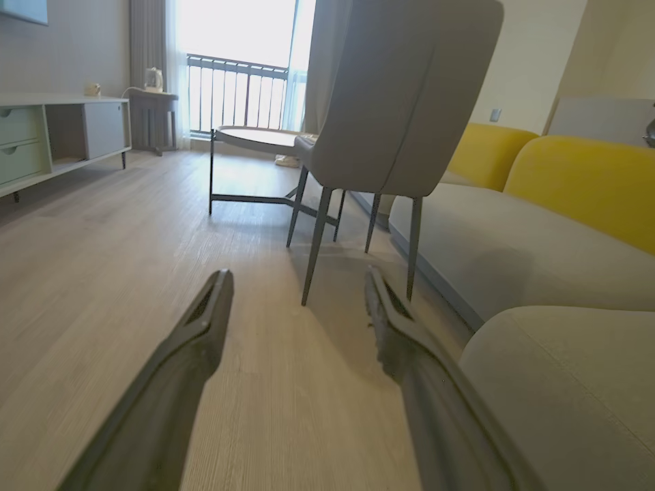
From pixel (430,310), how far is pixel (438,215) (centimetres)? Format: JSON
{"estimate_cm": 38}
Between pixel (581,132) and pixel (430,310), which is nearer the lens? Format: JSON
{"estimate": "pixel (430,310)"}
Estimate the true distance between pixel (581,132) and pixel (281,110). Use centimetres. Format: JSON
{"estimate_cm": 278}
